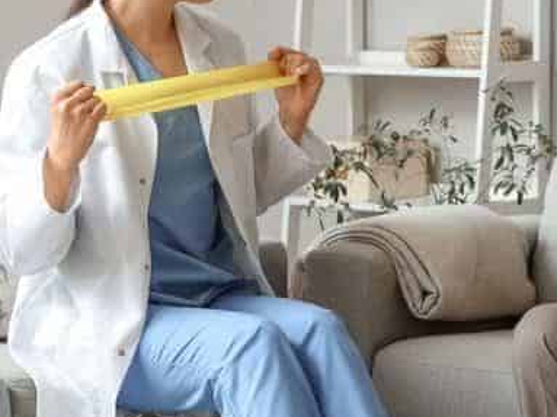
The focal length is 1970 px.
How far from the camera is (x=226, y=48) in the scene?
350cm

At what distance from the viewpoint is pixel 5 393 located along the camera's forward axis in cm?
319

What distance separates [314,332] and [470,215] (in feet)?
2.18

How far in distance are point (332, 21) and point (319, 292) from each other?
2792 millimetres

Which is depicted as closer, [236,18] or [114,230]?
[114,230]

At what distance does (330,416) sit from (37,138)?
0.65 m

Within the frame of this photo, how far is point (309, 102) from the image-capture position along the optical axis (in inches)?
136

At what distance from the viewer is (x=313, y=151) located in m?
3.52

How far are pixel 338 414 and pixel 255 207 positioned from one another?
0.53m

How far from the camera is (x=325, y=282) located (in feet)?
11.7

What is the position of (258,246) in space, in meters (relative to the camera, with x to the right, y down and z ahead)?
(-0.04, 0.07, 3.58)

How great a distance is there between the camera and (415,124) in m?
6.08

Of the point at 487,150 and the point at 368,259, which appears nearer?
the point at 368,259

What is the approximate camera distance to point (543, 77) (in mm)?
5702

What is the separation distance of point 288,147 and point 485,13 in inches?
92.3

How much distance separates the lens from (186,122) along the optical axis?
3365 mm

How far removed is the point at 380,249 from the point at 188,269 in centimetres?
42

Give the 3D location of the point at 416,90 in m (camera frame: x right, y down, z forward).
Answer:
(0.43, -0.36, 6.08)

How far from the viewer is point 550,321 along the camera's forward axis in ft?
10.5

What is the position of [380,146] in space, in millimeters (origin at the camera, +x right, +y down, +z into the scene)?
(274, -168, 5315)
